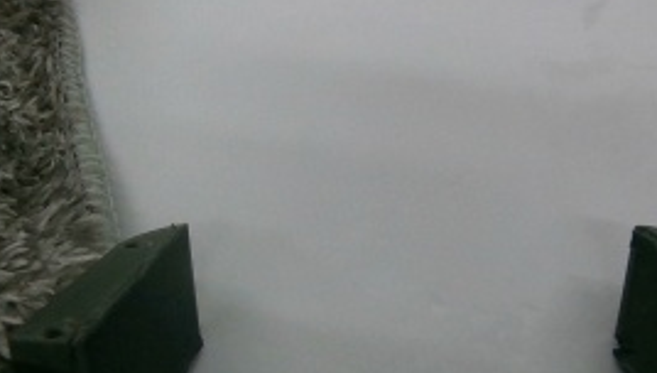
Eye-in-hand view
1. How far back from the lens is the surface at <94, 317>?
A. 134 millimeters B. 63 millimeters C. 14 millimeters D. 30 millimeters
B. 63 millimeters
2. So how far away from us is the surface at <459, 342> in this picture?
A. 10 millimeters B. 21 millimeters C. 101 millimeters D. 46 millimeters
C. 101 millimeters
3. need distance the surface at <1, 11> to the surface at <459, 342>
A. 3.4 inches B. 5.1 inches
B. 5.1 inches
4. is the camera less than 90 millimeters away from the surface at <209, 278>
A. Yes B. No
B. No
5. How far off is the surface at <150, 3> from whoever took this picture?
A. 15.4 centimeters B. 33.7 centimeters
A. 15.4 centimeters
